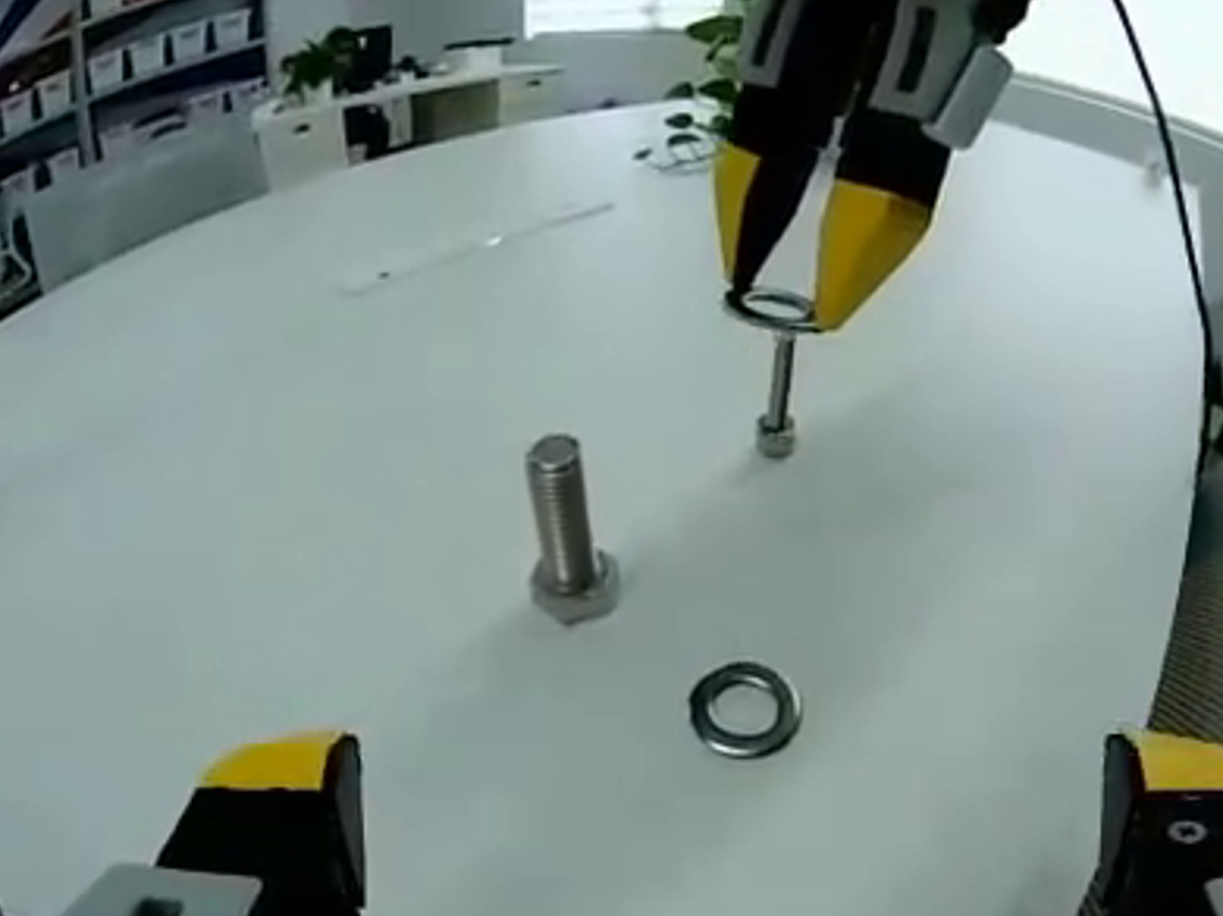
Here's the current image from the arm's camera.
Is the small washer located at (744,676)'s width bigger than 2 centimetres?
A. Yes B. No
A. Yes

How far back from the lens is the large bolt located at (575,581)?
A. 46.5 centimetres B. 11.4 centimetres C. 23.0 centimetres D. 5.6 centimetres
C. 23.0 centimetres

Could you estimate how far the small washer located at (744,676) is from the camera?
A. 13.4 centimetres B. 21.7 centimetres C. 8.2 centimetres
B. 21.7 centimetres

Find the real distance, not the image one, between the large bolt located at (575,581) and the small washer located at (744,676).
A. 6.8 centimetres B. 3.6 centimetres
A. 6.8 centimetres

